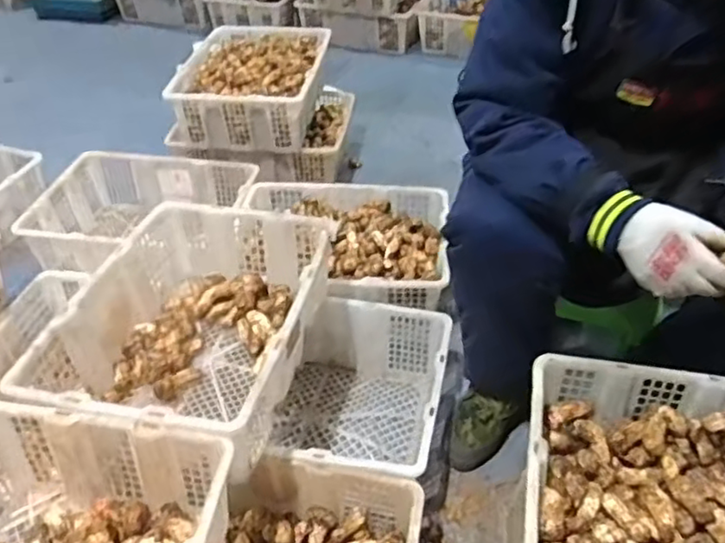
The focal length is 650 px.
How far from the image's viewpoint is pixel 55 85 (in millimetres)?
2390

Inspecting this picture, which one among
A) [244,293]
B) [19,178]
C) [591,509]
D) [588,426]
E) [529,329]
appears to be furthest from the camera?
[19,178]

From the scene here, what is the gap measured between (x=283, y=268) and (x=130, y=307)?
0.930 feet

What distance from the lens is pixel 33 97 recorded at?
7.746 feet

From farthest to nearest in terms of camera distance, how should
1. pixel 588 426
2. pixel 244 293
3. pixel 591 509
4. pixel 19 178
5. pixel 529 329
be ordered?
pixel 19 178
pixel 244 293
pixel 529 329
pixel 588 426
pixel 591 509

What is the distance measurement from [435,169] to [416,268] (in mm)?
981

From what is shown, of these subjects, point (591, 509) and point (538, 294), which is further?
point (538, 294)

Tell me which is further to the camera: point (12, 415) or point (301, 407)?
point (301, 407)

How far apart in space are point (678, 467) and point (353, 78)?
6.368ft

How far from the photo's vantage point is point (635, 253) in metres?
0.768

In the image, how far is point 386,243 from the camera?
145.9 cm

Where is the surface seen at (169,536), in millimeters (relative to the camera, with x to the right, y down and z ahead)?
(-258, 355, 879)

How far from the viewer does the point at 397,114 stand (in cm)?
227.7

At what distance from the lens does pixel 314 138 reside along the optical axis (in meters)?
1.833

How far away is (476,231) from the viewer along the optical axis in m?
0.884

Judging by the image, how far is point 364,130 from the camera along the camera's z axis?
2.284 meters

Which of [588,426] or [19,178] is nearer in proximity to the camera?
[588,426]

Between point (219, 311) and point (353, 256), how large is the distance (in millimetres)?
375

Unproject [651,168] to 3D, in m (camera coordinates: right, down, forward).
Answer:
(0.452, -0.161, 0.994)

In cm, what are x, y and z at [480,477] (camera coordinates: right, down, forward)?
(20.6, 36.1, 113.6)

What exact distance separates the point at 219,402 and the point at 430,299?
1.581 feet

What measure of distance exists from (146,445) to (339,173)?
3.940 feet

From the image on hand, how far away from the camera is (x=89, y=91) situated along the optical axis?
2317 millimetres
